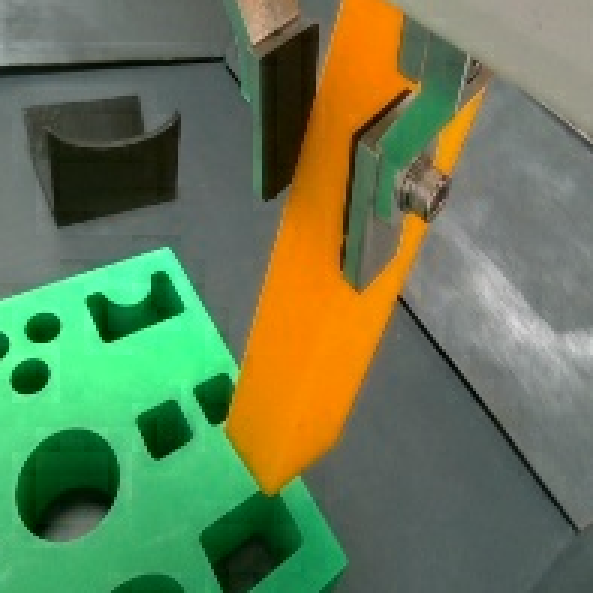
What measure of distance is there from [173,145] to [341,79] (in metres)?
0.364

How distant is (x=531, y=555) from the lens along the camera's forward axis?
0.360 m

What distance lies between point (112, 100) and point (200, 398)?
31.7 cm

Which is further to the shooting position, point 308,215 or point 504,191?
point 504,191

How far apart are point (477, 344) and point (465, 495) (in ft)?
0.381

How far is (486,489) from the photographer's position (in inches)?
15.18

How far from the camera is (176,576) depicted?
243 millimetres

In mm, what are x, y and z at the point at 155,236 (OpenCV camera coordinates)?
(-139, -44, 464)

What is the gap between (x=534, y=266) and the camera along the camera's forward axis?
446 millimetres

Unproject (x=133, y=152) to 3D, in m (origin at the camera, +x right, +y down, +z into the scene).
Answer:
(-0.153, -0.102, 0.444)

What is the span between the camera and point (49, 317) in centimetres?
32.0

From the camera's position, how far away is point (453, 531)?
35.6cm

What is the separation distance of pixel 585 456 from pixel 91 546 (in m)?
0.376

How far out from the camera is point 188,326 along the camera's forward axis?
0.341 m

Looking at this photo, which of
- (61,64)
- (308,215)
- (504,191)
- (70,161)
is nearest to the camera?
(308,215)

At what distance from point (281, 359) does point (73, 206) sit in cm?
34.2

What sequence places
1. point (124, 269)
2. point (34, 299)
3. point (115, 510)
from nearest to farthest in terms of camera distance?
point (115, 510) → point (34, 299) → point (124, 269)

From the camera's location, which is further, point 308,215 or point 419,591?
point 419,591

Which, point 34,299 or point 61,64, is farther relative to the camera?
point 61,64

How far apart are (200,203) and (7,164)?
0.194 m

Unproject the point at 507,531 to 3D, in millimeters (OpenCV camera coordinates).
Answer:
(166, 139, 367)

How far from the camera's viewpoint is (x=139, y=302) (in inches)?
13.52

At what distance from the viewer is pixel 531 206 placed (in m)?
0.462
